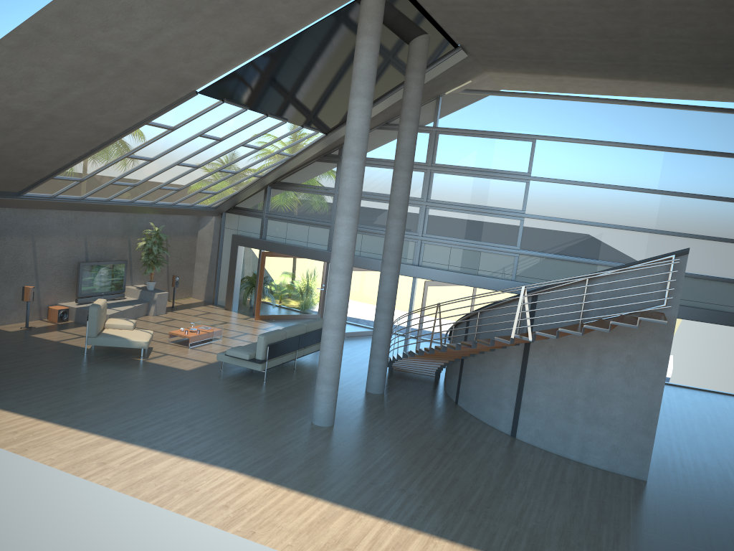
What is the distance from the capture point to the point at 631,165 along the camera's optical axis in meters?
14.6

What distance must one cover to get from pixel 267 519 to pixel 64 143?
773 centimetres

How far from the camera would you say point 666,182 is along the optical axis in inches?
568

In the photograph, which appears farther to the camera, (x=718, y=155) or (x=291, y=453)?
(x=718, y=155)

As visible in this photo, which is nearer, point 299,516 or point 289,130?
point 299,516

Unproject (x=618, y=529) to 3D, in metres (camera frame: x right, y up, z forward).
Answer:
(3.21, -3.24, 8.11)

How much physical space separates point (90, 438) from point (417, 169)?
10171mm

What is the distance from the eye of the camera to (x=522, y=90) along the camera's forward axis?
1675 cm

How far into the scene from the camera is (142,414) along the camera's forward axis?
10.0 metres

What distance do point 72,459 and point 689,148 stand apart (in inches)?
538

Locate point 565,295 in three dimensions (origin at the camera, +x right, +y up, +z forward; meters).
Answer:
(3.23, -0.32, 10.37)

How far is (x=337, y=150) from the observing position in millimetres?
17107

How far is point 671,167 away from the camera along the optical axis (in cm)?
1439

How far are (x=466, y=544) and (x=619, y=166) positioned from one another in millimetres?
10337

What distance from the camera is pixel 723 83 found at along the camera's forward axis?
44.3 feet

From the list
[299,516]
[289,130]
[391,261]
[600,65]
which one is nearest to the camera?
[299,516]

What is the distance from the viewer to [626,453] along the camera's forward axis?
32.5 ft

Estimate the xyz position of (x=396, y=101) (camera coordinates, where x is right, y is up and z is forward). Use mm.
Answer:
(673, 4031, 14741)

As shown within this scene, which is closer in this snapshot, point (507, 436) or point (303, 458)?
point (303, 458)

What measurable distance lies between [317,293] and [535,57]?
30.8 feet

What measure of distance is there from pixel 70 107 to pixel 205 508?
21.7 ft

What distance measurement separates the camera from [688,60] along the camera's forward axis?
39.7 feet

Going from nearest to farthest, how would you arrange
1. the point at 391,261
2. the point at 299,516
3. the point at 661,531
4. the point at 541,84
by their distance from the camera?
the point at 299,516
the point at 661,531
the point at 391,261
the point at 541,84
